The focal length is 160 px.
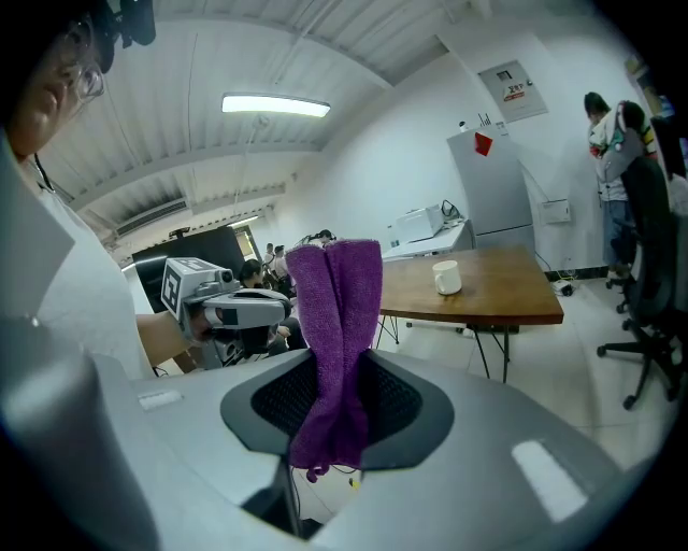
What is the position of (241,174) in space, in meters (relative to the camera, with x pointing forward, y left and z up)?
(2.713, 2.089, 1.979)

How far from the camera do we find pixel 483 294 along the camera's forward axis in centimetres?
41.2

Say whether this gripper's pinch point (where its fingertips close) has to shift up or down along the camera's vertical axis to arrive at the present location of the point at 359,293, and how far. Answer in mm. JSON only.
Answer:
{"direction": "up", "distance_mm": 40}

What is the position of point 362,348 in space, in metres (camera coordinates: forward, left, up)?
(0.097, -0.012, -0.049)

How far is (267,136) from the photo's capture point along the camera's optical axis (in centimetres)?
200.9

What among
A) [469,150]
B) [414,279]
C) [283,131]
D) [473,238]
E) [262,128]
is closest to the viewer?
[414,279]

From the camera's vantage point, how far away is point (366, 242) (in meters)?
0.098

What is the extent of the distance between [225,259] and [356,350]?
2201 mm

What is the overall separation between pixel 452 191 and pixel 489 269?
1655 millimetres

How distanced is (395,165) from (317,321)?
2.563m

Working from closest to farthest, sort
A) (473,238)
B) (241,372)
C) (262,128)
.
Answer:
(241,372) < (473,238) < (262,128)

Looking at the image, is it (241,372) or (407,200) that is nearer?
(241,372)

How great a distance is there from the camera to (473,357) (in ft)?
2.857

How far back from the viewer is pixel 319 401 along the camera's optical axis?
3.74 inches

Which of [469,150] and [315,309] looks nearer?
[315,309]

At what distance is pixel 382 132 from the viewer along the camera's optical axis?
6.229 feet

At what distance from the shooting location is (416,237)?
139.5cm

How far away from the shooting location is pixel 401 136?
174.7 centimetres

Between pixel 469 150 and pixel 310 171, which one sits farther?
pixel 310 171

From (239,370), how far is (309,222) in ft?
13.438

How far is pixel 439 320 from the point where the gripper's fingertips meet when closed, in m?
0.453

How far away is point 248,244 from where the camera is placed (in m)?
4.854

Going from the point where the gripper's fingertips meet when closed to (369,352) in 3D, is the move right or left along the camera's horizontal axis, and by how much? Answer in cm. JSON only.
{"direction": "right", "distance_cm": 2.3}

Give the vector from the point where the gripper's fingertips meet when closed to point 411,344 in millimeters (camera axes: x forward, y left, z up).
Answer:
(1166, -593, -582)

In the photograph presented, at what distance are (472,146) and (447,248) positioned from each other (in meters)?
0.917

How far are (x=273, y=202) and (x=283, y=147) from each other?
110.92 inches

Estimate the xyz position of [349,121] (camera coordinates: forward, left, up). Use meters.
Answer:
(2.124, -0.109, 2.501)
